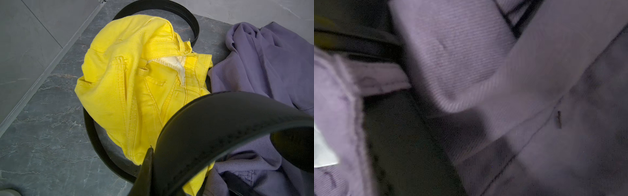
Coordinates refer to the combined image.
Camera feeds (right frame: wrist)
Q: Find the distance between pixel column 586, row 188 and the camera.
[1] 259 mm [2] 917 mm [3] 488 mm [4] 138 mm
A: 4
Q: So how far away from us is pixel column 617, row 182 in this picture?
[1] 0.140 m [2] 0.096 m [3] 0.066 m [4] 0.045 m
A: 1
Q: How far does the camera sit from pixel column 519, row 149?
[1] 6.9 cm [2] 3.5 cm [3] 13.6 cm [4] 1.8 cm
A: 3
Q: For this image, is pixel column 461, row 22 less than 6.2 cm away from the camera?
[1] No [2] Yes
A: 1
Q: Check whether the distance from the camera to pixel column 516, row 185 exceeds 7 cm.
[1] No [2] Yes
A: 2
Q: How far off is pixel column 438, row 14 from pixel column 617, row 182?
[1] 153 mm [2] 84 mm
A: 1
